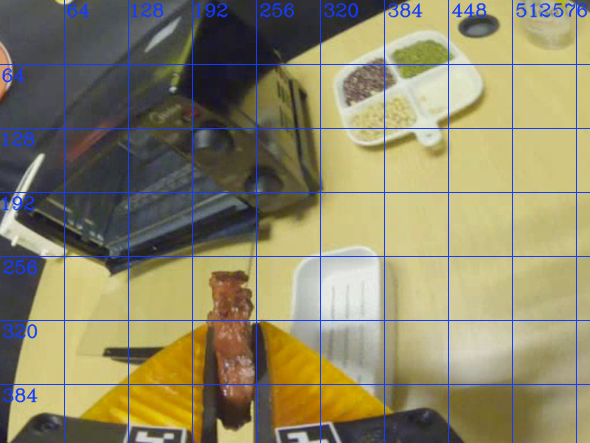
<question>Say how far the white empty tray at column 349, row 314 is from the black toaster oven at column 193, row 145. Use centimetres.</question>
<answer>19.5</answer>
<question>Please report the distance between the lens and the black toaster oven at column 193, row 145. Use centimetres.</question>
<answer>26.6</answer>
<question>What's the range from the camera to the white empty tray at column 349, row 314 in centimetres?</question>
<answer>27.8</answer>
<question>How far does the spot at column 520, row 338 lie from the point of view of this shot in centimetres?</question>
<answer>20.0</answer>
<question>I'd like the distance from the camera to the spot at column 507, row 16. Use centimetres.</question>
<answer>33.6</answer>
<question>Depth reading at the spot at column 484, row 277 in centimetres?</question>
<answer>24.5</answer>
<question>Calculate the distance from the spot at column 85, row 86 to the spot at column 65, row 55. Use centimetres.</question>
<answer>8.9</answer>
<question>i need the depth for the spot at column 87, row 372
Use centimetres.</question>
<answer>42.0</answer>
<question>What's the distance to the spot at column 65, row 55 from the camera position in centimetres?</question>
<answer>53.5</answer>
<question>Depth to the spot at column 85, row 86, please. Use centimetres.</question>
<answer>60.1</answer>
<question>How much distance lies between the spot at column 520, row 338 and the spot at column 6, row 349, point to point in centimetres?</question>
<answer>100.1</answer>
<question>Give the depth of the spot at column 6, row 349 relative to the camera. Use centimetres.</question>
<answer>63.5</answer>
